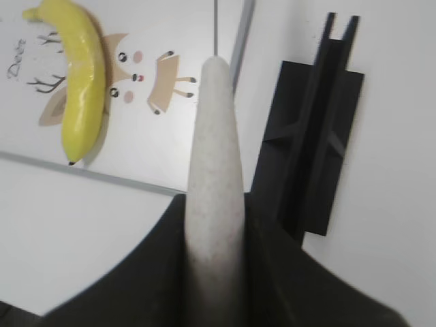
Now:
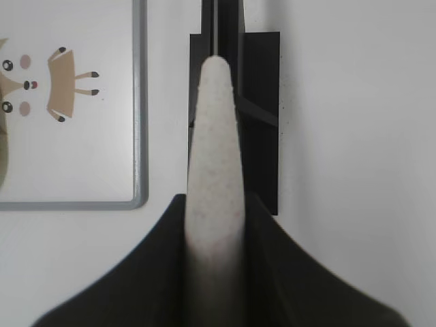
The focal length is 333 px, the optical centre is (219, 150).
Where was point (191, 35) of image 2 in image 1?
[284, 62]
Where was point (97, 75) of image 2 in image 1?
[195, 81]
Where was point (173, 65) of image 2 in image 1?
[261, 85]
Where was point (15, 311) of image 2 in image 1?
[82, 264]
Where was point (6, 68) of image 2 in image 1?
[121, 59]
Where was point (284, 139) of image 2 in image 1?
[347, 170]
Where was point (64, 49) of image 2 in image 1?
[172, 53]
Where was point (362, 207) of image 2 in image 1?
[408, 247]
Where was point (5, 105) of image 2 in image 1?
[113, 91]
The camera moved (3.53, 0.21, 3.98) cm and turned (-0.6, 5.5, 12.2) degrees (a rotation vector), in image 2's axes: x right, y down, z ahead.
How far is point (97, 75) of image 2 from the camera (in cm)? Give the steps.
Same point in image 1: (195, 81)
Lens distortion: small
Corrected for the turn = (195, 81) rotated by (0.6, -5.5, -12.2) degrees = (148, 87)
Shift in x = 148 - 97 = 51 px
Pixels from centre = 148 - 219 = -71 px
Depth = (focal length × move right - pixels from centre × move ahead) / shift = (333 × 3.53 - (-71) × 3.98) / 51 = (1175.49 - (-282.58)) / 51 = 1458.07 / 51 = 28.6 cm
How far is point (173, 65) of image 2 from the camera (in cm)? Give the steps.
Same point in image 1: (261, 85)
Lens distortion: small
Corrected for the turn = (261, 85) rotated by (0.6, -5.5, -12.2) degrees = (214, 78)
Shift in x = 214 - 173 = 41 px
Pixels from centre = 214 - 219 = -5 px
Depth = (focal length × move right - pixels from centre × move ahead) / shift = (333 × 3.53 - (-5) × 3.98) / 41 = (1175.49 - (-19.9)) / 41 = 1195.39 / 41 = 29.2 cm
